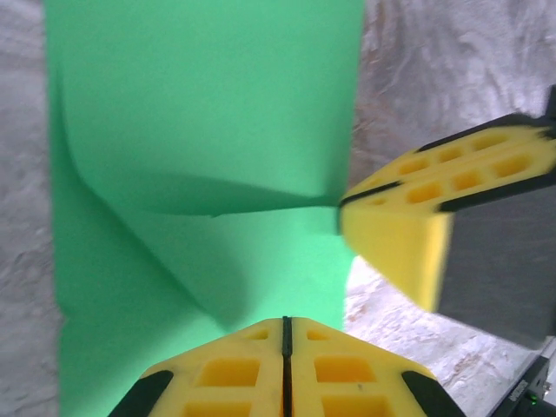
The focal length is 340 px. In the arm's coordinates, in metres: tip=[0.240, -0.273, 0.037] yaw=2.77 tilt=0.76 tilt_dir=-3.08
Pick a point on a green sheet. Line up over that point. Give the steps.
Green sheet: at (201, 116)
Spot straight below the gripper: (240, 308)
Error right in the picture ≈ -0.012 m
Error up in the picture ≈ 0.060 m
Picture right, in the arm's axes = (cos(yaw), sin(yaw)) = (cos(2.77), sin(2.77)) = (-0.932, 0.363)
Picture up, in the arm's axes = (-sin(yaw), cos(yaw)) = (-0.363, -0.932)
Move = error right × picture right + error up × picture up = -0.012 × (-0.932, 0.363) + 0.060 × (-0.363, -0.932) = (-0.011, -0.060) m
New position = tip + move = (0.240, -0.273) + (-0.011, -0.060) = (0.229, -0.333) m
Distance to move = √((-0.011)² + (-0.060)²) = 0.061 m
Lined up before the move (within 0.02 m)? 0.061 ≥ 0.02, so no
